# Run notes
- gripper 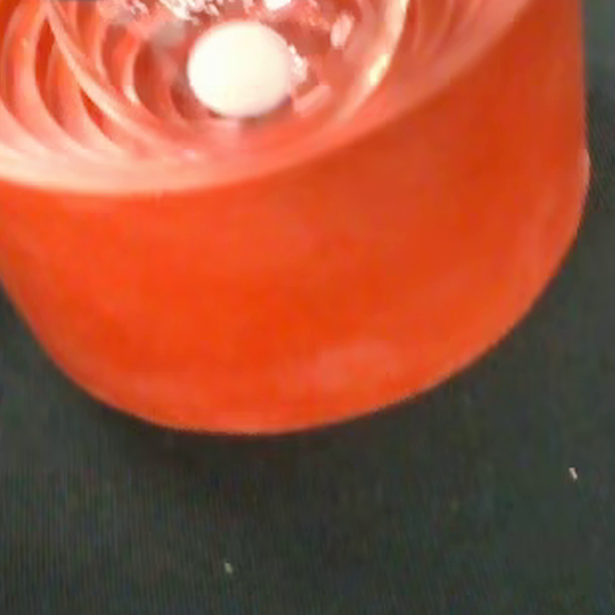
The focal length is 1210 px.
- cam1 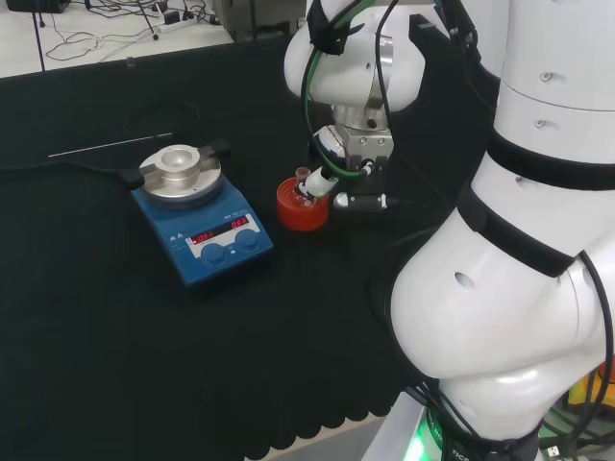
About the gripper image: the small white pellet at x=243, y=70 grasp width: 1.3 cm
